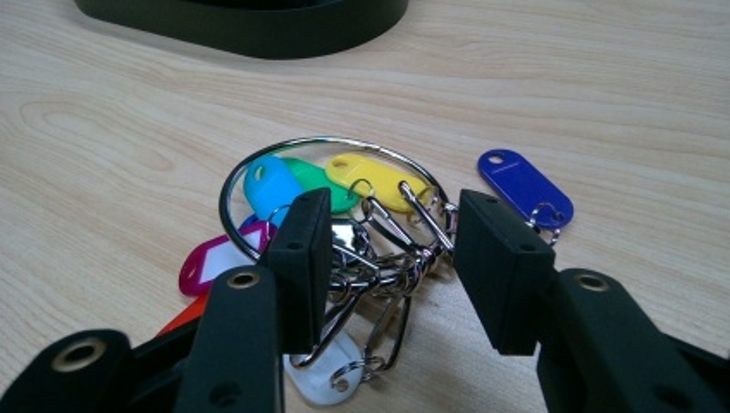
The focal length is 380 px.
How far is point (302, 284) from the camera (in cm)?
7.4
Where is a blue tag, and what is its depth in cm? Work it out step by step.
Position in the image: (524, 186)
Opposite edges: (485, 152), (564, 224)
Apparent size = √((564 − 485)² + (224 − 152)²) = 107 px
Real size ≈ 4.6 cm
Distance = focal length × real size / apparent size = 380 × 4.6 / 107 = 16.3 cm
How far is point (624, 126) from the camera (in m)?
0.179
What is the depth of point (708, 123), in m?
0.176
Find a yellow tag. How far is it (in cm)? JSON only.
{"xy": [350, 167], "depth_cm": 16.5}
